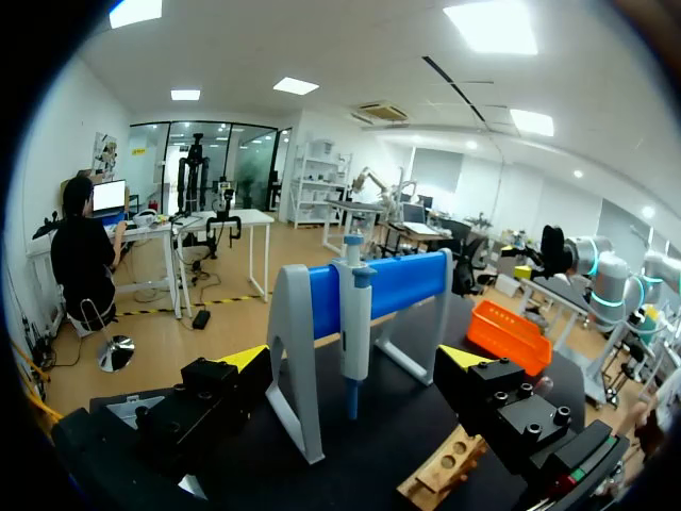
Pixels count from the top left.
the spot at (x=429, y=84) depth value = 202 cm
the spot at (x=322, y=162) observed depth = 440 cm
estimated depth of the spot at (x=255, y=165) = 488 cm
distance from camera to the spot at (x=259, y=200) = 531 cm
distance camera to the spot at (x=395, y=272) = 27 cm
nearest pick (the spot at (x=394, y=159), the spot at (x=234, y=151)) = the spot at (x=234, y=151)
